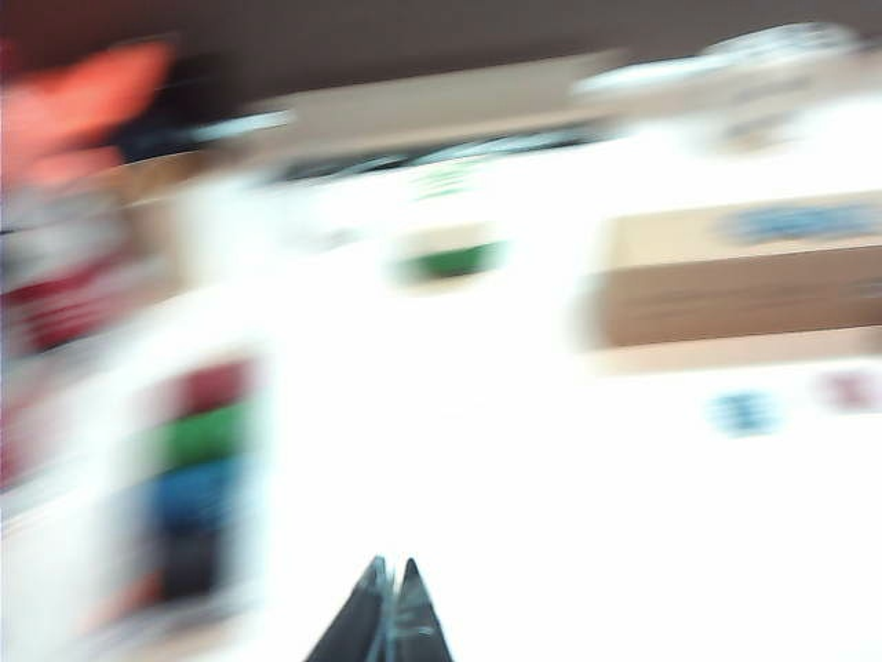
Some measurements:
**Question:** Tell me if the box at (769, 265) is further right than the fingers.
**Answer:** yep

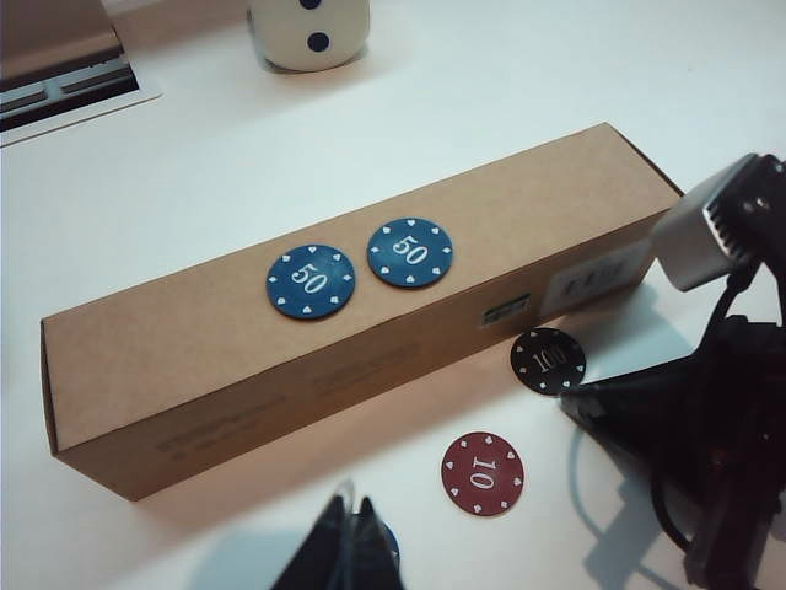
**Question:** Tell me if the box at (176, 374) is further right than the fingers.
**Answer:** nope

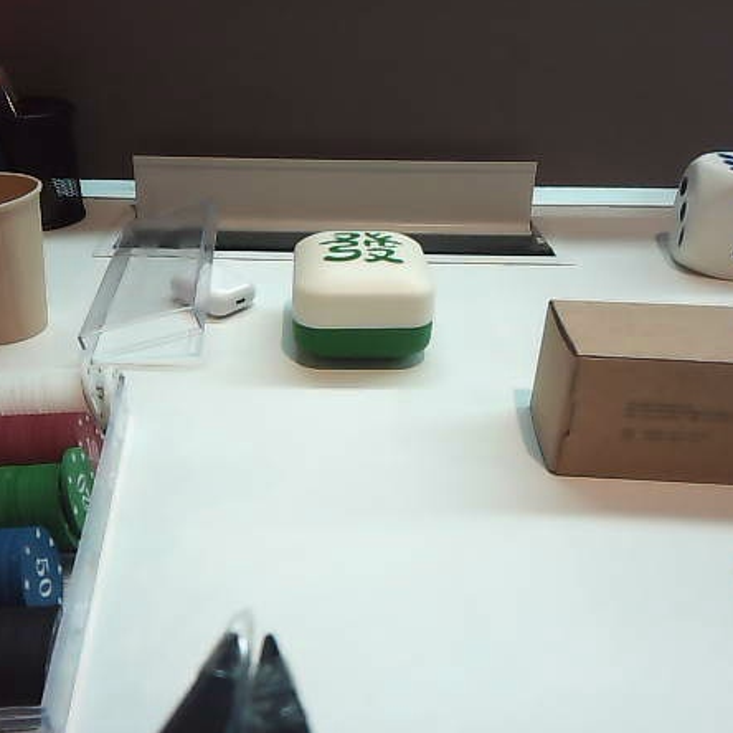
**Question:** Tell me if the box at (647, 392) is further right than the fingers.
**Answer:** yep

